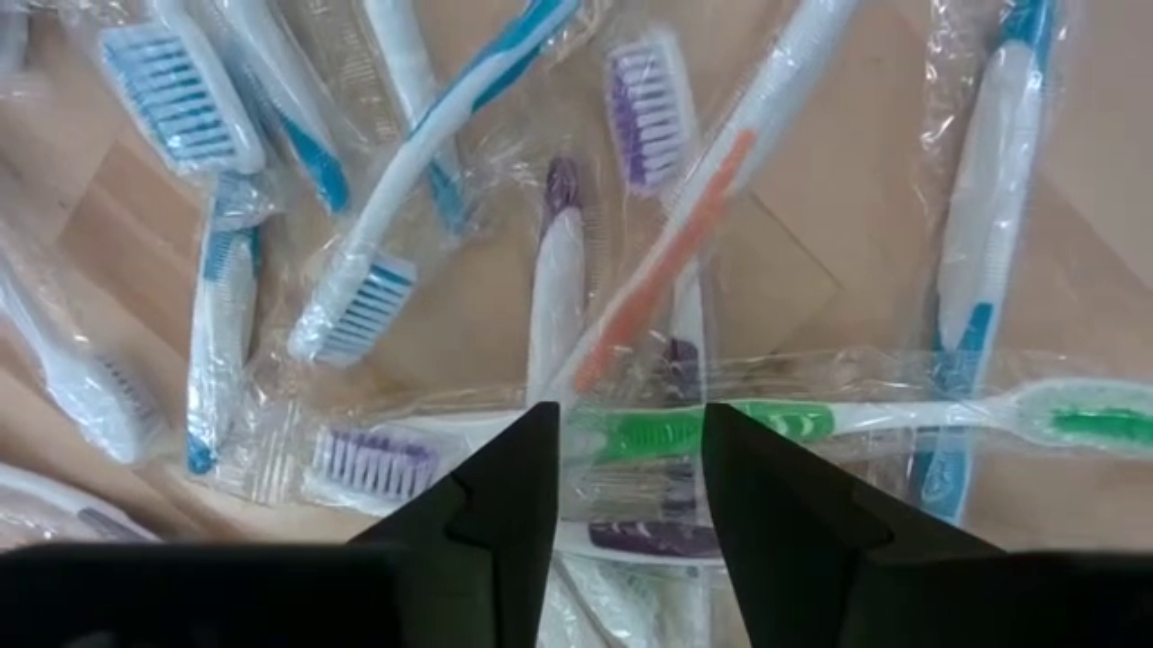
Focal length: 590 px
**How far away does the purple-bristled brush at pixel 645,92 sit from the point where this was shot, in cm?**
11.5 cm.

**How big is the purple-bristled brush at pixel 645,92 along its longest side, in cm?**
2.8 cm.

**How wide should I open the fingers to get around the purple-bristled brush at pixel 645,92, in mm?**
17 mm.

